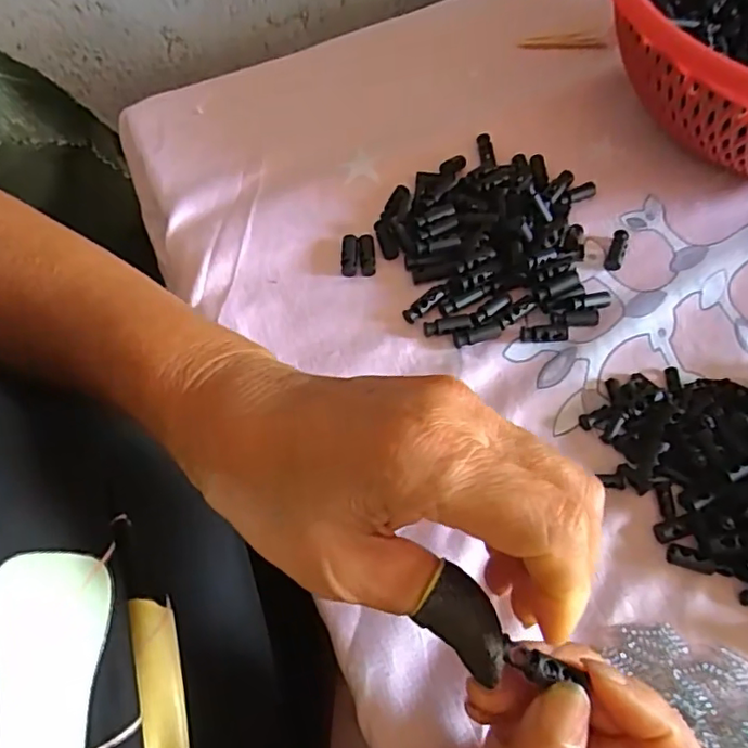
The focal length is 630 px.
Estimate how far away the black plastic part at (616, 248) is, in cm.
36.0
